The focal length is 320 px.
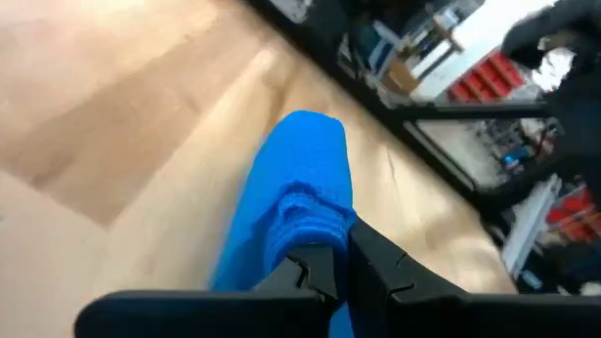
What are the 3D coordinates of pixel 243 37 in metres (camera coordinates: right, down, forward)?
(-0.053, -0.122, 0.296)

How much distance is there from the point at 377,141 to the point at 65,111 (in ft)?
1.01

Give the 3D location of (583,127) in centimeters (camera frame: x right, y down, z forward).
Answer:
(16.2, -2.4, 17.8)

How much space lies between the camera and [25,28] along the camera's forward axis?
141mm

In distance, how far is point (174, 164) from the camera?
0.15 meters

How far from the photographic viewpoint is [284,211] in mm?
91

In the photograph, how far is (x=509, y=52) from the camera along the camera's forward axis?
181mm

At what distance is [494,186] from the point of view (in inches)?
18.86

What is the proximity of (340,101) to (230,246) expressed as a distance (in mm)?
273

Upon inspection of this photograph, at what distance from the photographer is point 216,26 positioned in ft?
0.89

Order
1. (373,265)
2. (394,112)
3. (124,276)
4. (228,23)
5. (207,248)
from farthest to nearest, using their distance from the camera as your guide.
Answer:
(394,112), (228,23), (207,248), (124,276), (373,265)

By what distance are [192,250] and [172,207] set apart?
0.069 feet

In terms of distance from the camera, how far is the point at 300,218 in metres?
0.09

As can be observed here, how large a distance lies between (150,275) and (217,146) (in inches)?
3.33

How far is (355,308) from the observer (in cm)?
7.8

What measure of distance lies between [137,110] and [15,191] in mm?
66

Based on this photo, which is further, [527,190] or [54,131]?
[527,190]

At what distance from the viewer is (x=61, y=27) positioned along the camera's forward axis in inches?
6.11

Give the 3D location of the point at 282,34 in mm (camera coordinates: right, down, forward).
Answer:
(-21, -160, 378)

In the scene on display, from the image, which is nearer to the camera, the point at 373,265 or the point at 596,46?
the point at 373,265

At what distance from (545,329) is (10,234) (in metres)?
0.13

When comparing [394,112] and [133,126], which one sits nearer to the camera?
[133,126]

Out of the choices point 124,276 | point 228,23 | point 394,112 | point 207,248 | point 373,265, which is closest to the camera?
point 373,265
